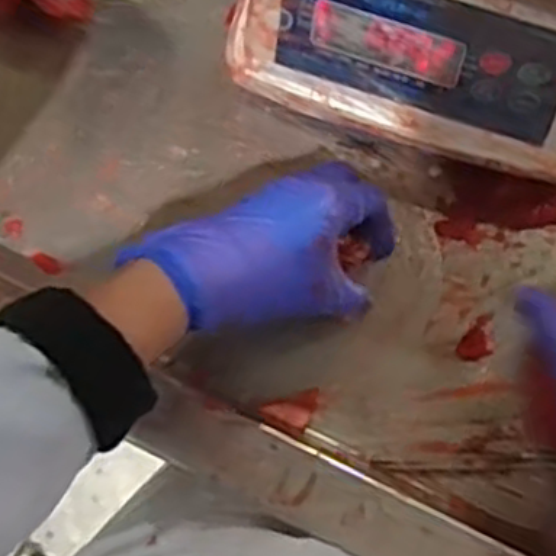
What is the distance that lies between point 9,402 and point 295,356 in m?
0.209

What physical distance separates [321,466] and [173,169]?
201 mm

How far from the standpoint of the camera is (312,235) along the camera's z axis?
0.471 metres

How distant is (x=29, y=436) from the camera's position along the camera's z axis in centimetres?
40.3

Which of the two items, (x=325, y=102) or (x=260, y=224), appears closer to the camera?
(x=260, y=224)

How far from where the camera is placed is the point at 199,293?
0.445 meters

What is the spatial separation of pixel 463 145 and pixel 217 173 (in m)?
0.154

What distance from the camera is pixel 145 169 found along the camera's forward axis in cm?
58.1

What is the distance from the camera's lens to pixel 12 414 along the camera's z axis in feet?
1.318

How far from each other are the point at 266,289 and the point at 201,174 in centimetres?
14.7

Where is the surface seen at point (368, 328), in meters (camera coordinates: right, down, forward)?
(0.054, 0.030, 0.559)

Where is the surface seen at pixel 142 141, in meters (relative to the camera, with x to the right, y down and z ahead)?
(-0.084, -0.087, 0.596)

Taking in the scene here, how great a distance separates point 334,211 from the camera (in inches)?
19.12

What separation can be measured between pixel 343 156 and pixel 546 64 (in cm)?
15.0

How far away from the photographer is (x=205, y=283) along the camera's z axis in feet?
1.468

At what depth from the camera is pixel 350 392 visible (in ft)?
1.816

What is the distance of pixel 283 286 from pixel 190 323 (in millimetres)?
50

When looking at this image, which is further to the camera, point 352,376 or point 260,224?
point 352,376

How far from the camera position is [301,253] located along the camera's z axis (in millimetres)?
465

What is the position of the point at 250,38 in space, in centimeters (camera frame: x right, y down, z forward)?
(-1.6, -13.8, 53.1)
